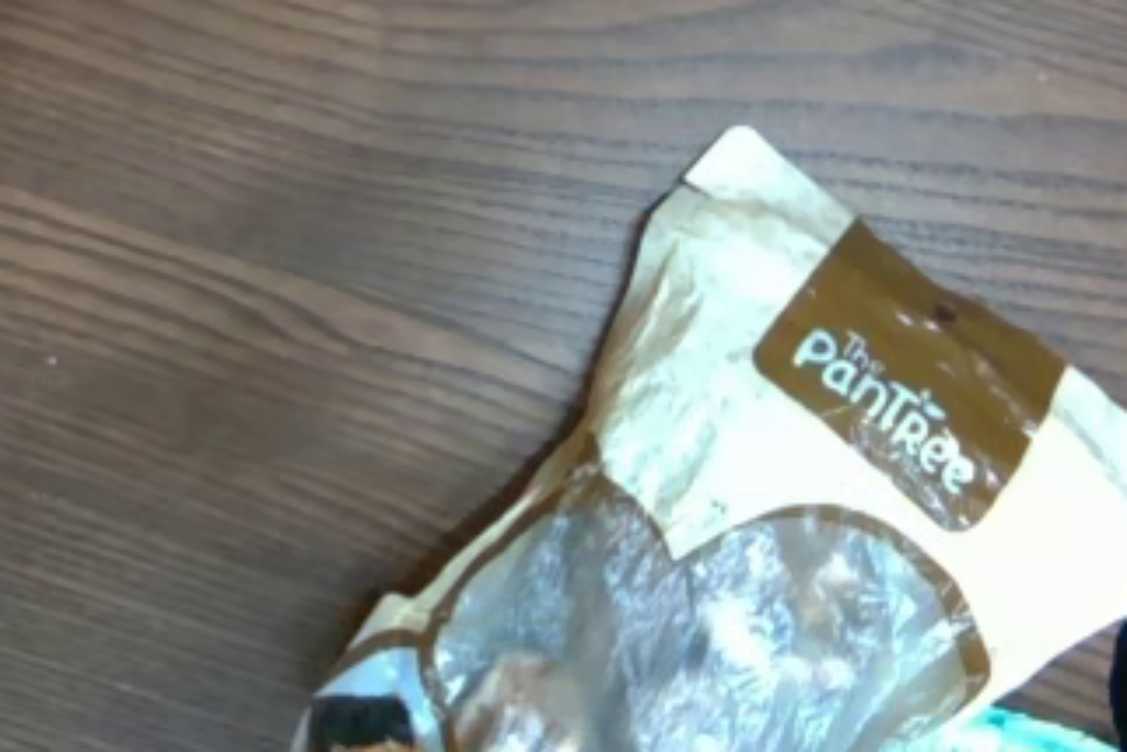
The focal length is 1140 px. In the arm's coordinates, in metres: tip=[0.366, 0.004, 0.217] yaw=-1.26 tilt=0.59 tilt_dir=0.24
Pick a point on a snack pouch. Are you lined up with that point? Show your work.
Snack pouch: at (848, 508)
Spot straight below the gripper: (465, 454)
Gap right in the picture ≈ 0.096 m
Gap up in the picture ≈ -0.011 m
Picture right, in the arm's axes = (cos(yaw), sin(yaw)) = (cos(-1.26), sin(-1.26)) = (0.306, -0.952)
Picture up, in the arm's axes = (-sin(yaw), cos(yaw)) = (0.952, 0.306)
Move = gap right × picture right + gap up × picture up = 0.096 × (0.306, -0.952) + (-0.011) × (0.952, 0.306) = (0.019, -0.095) m
Target = tip + move = (0.366, 0.004) + (0.019, -0.095) = (0.385, -0.091) m
Distance to move = √(0.019² + (-0.095)²) = 0.097 m
Lined up (within 0.02 m)? 0.097 ≥ 0.02, so no
